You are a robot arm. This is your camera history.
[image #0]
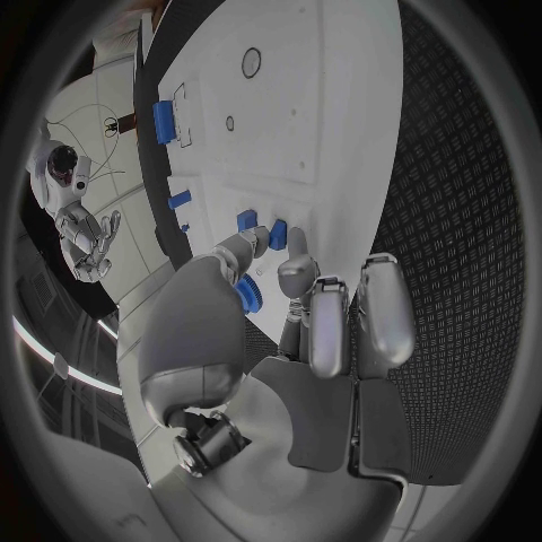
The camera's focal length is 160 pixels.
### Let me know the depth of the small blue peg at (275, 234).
About 12.7 centimetres

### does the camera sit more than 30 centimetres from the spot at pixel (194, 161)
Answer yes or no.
No

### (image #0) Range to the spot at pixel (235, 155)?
About 13.3 centimetres

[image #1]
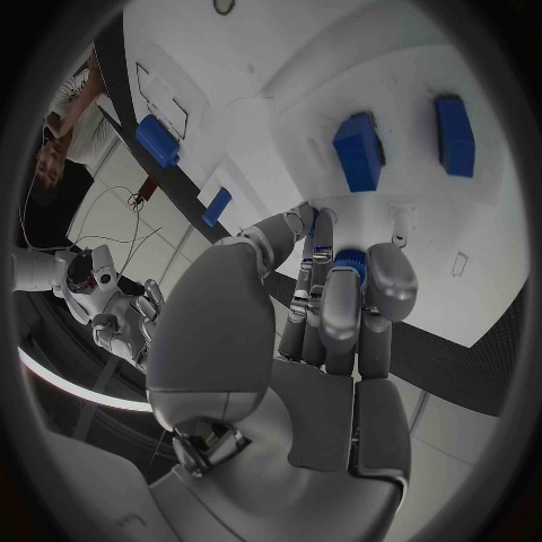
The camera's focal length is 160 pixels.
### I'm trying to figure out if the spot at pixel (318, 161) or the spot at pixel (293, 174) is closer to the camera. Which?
The spot at pixel (318, 161)

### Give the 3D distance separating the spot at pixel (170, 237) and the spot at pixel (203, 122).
About 193.4 centimetres

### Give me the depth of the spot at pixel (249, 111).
About 8.0 centimetres

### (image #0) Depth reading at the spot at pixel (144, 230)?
About 168.5 centimetres

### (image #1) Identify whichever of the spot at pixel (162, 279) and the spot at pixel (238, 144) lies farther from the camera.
The spot at pixel (162, 279)

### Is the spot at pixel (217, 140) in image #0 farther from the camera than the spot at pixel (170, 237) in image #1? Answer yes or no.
No

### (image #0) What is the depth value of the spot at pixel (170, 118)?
About 17.5 centimetres

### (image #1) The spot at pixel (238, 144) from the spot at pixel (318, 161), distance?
About 7.4 centimetres

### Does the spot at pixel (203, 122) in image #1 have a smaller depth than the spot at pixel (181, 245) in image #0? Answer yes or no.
Yes

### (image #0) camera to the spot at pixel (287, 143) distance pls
About 9.7 centimetres

